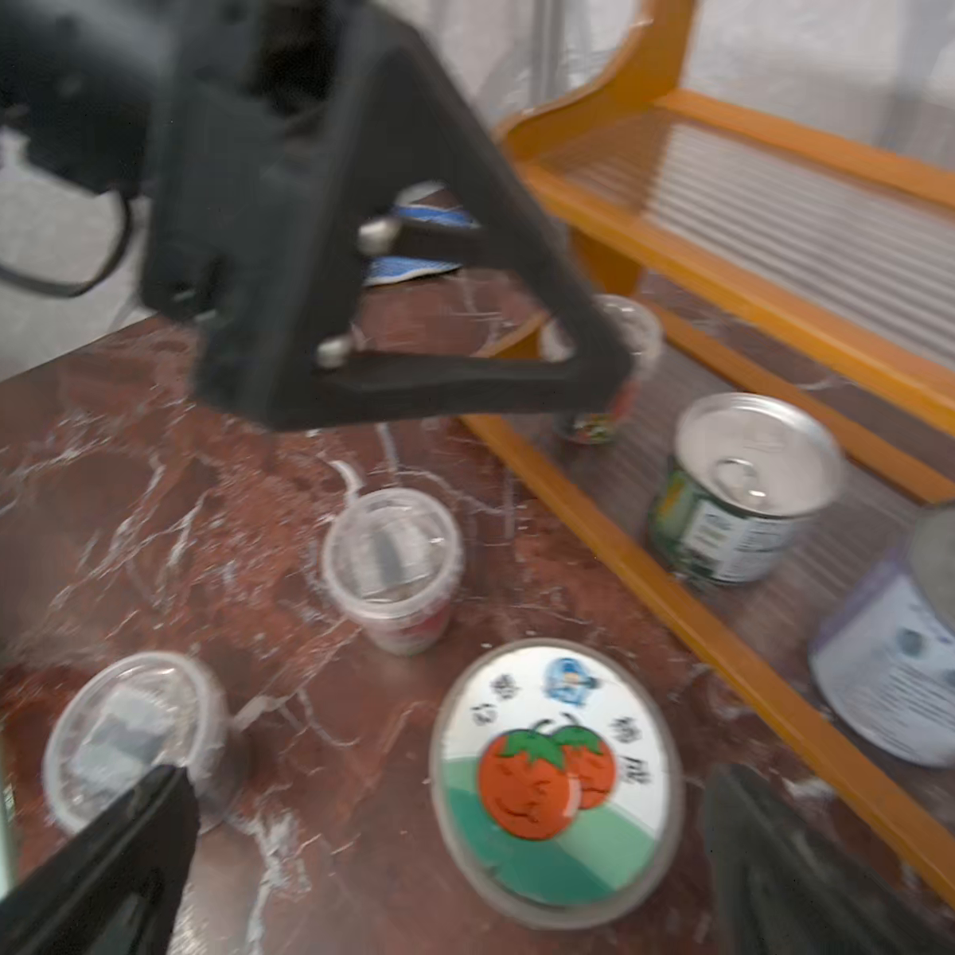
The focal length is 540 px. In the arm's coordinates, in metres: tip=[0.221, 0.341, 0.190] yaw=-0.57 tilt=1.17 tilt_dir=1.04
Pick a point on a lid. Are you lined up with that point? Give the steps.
Lid: at (555, 764)
Where the gripper would land if it went straight down: (476, 865)
Error right in the image ≈ 0.028 m
Error up in the image ≈ 0.026 m
Image right, in the arm's axes = (cos(yaw), sin(yaw)) = (cos(-0.57), sin(-0.57)) = (0.842, -0.540)
Image up, in the arm's axes = (-sin(yaw), cos(yaw)) = (0.540, 0.842)
Move = error right · image right + error up · image up = 0.028 · (0.842, -0.540) + 0.026 · (0.540, 0.842) = (0.038, 0.007) m
Target = tip + move = (0.221, 0.341) + (0.038, 0.007) = (0.259, 0.348) m
Distance to move = √(0.038² + 0.007²) = 0.039 m
Lined up (within 0.02 m)? 0.039 ≥ 0.02, so no
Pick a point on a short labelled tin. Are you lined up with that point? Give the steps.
Short labelled tin: at (758, 462)
Where the gripper would land if it went straight down: (476, 865)
Error right in the image ≈ 0.143 m
Error up in the image ≈ 0.155 m
Image right, in the arm's axes = (cos(yaw), sin(yaw)) = (cos(-0.57), sin(-0.57)) = (0.842, -0.540)
Image up, in the arm's axes = (-sin(yaw), cos(yaw)) = (0.540, 0.842)
Move = error right · image right + error up · image up = 0.143 · (0.842, -0.540) + 0.155 · (0.540, 0.842) = (0.204, 0.053) m
Target = tip + move = (0.221, 0.341) + (0.204, 0.053) = (0.425, 0.394) m
Distance to move = √(0.204² + 0.053²) = 0.211 m
Lined up (within 0.02 m)? 0.211 ≥ 0.02, so no
